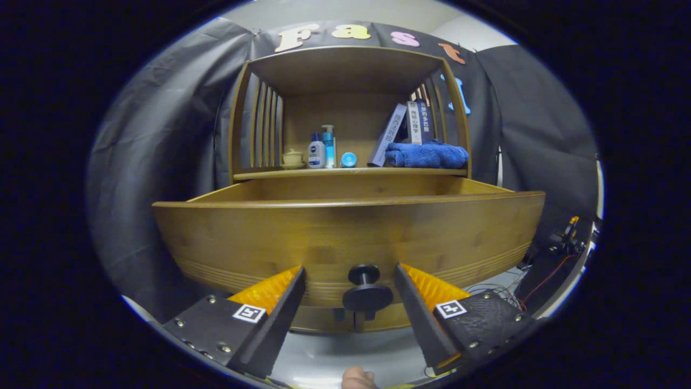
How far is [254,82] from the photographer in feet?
1.92

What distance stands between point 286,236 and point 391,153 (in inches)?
13.03

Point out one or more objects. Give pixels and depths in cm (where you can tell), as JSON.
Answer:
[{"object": "taller blue pump bottle", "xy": [329, 145], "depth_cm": 57.7}, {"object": "dark stand", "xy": [556, 243]}, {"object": "small round blue cap", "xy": [348, 159], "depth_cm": 35.1}, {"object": "folded blue towel", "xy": [426, 155], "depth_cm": 31.8}, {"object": "small lidded ceramic cup", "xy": [292, 158], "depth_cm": 56.2}, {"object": "wooden drawer", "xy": [345, 238], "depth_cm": 12.9}]

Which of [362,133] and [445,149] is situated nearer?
[445,149]

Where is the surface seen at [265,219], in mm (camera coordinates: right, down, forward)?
(-64, 16, 124)

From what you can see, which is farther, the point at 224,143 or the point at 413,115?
the point at 224,143

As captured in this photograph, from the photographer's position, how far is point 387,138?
490 mm

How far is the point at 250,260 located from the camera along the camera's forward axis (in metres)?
0.13

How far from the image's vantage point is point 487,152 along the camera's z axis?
2.494ft

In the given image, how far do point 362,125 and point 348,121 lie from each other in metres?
0.06

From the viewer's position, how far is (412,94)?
56.5 centimetres

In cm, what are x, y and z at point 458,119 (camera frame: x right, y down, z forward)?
(25.8, -22.5, 31.8)

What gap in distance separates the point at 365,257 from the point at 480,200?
11.5cm

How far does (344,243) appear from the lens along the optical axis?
5.11 inches

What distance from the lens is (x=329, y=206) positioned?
0.12 metres

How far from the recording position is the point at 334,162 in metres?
0.61

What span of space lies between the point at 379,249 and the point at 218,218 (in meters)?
0.14

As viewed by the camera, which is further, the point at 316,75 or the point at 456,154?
the point at 316,75
